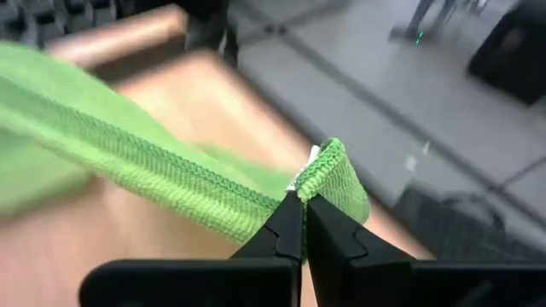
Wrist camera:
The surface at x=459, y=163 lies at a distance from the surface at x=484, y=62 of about 33.9 in.
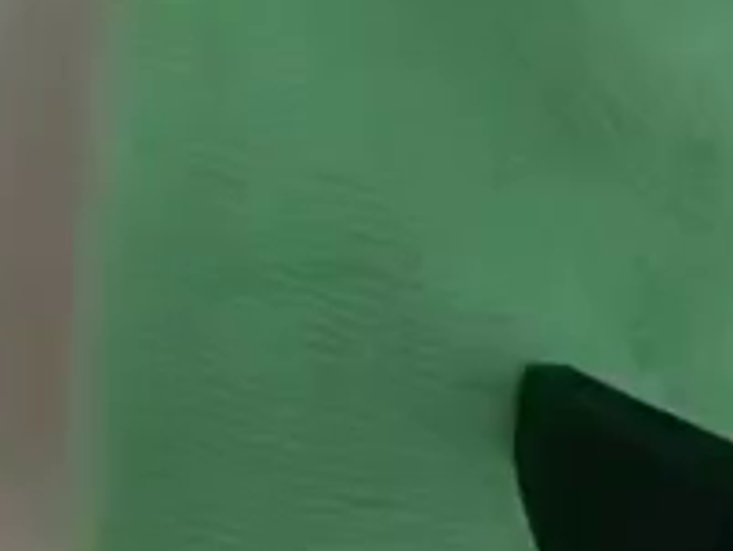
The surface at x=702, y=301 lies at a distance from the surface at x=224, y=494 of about 2.3 in.
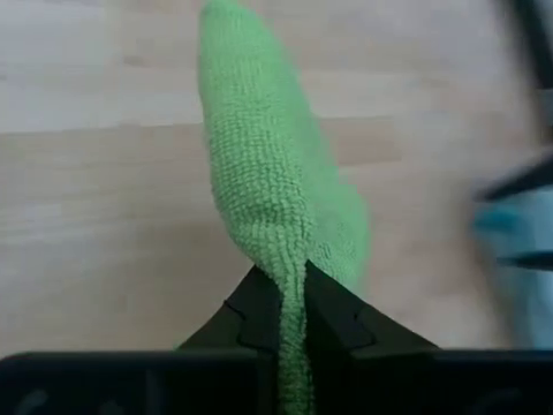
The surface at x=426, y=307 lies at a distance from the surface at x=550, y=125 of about 14.0 in.
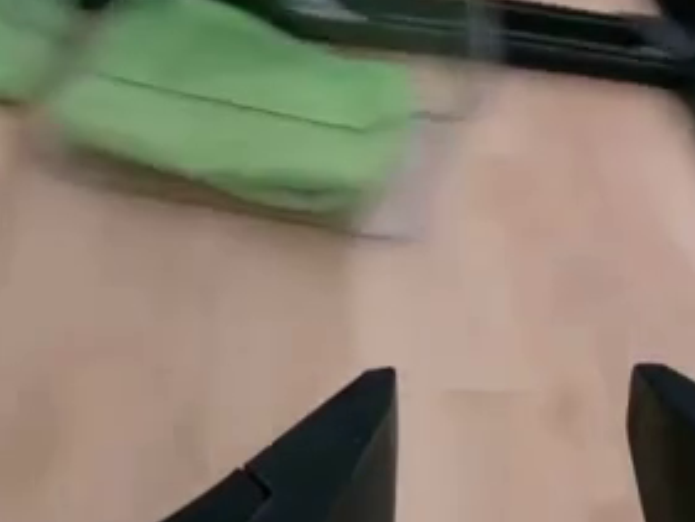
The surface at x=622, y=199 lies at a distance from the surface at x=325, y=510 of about 21.0 in.
